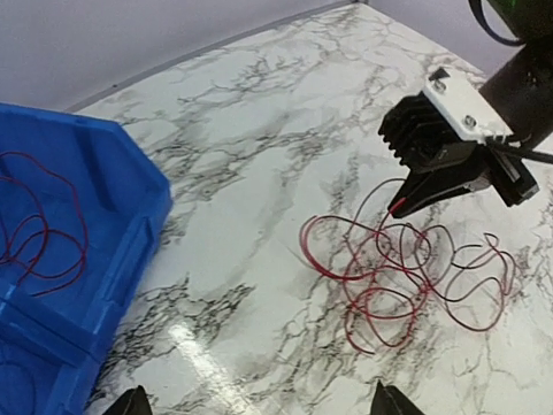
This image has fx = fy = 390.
Which is further off, pixel column 530, row 114 or pixel column 350, row 168?
=> Pixel column 350, row 168.
Is pixel column 183, row 29 in excess of 20 centimeters from the lens? Reply YES or NO.
=> YES.
Who is nearer to the camera, pixel column 330, row 178 or pixel column 506, row 406?
=> Pixel column 506, row 406.
Pixel column 330, row 178 from pixel column 506, row 406, distance, in centimetres?
=> 28.2 centimeters.
how far away is pixel column 175, row 285 from the camera in this shot
(Unit: centimetres)
=> 31.5 centimeters.
From this vantage point, how far off is pixel column 147, row 342, in centimetres?
=> 28.3 centimeters.
Please estimate how far pixel column 147, row 342 lies from pixel column 183, row 29. (Unit: centimetres)
=> 42.9 centimeters.
